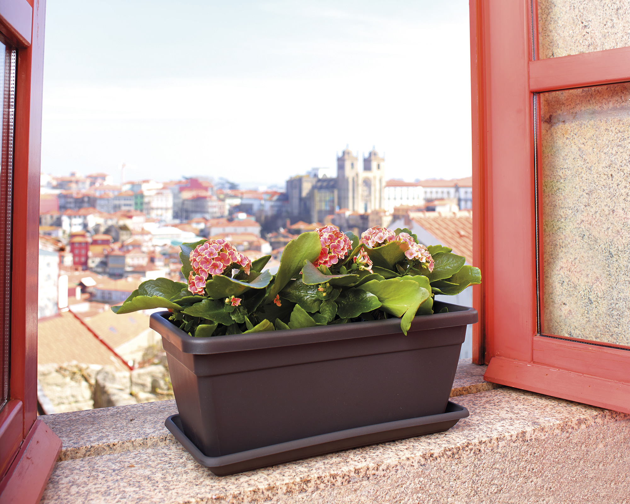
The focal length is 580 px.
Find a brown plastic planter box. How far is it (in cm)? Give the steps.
Position in the image: (311, 387)
Edge pixels: (177, 405), (455, 369)
Apparent size = sqrt((455 - 177)^2 + (405 - 369)^2) = 280 px
True size: about 34.1 cm
Depth = focal length * true size / apparent size = 580 * 34.1 / 280 = 70.6 cm
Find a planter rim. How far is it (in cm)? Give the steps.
Position in the image: (305, 332)
Edge pixels: (153, 329), (476, 319)
Apparent size = sqrt((476 - 153)^2 + (329 - 319)^2) = 323 px
True size: about 38.4 cm
Depth = focal length * true size / apparent size = 580 * 38.4 / 323 = 69.0 cm
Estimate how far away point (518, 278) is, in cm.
98.6
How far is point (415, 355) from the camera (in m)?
0.762
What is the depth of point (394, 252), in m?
0.789
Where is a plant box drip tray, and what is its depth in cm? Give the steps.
Position in the image: (318, 441)
Edge pixels: (194, 458), (466, 415)
Apparent size = sqrt((466 - 194)^2 + (458 - 415)^2) = 275 px
True size: about 34.5 cm
Depth = focal length * true size / apparent size = 580 * 34.5 / 275 = 72.8 cm
